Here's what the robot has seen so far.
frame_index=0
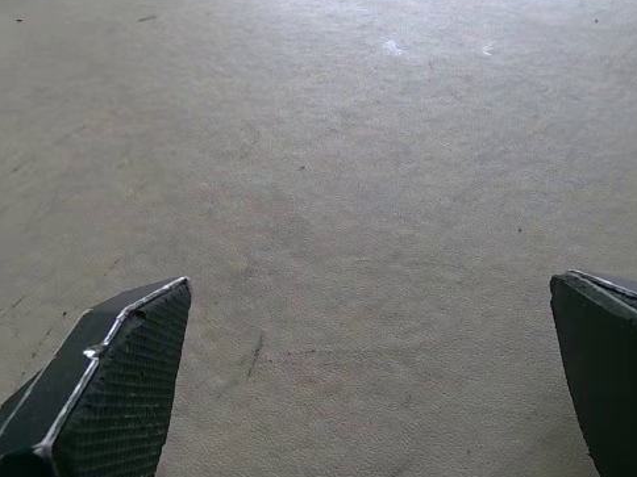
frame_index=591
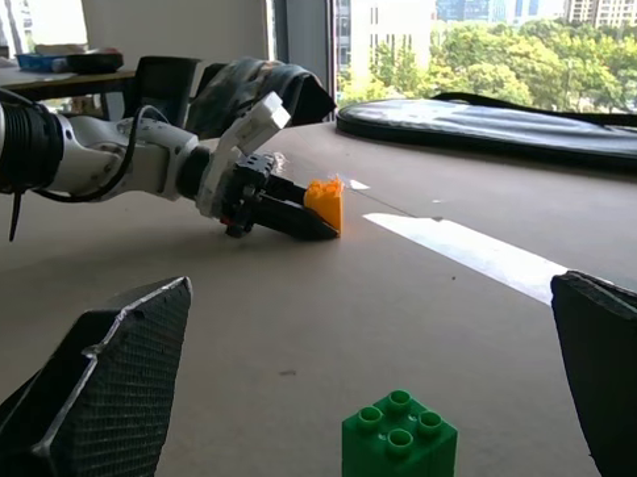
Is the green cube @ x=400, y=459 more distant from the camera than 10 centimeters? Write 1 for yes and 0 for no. 1
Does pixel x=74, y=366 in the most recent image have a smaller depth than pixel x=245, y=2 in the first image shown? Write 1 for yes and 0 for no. 1
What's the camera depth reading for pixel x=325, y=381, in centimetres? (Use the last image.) 27.2
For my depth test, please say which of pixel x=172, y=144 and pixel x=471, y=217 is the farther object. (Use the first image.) pixel x=172, y=144
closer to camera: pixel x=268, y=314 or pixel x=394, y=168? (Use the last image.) pixel x=268, y=314
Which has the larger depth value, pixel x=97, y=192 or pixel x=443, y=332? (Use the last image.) pixel x=97, y=192
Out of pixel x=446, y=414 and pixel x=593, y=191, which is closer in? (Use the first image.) pixel x=446, y=414
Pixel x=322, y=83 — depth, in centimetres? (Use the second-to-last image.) 18.7
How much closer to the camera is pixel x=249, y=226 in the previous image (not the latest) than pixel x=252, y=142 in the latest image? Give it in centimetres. 27.5
